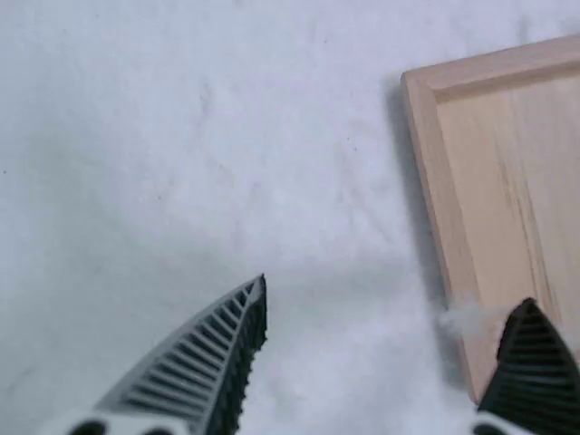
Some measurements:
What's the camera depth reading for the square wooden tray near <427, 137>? ~142 millimetres
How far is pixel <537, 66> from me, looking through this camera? ~140 millimetres
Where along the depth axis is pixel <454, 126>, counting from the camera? ~147 millimetres
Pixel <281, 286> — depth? ~151 millimetres
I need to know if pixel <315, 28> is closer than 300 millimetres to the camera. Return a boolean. true
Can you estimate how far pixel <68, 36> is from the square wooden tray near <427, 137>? ~150 millimetres
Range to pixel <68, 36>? ~170 millimetres
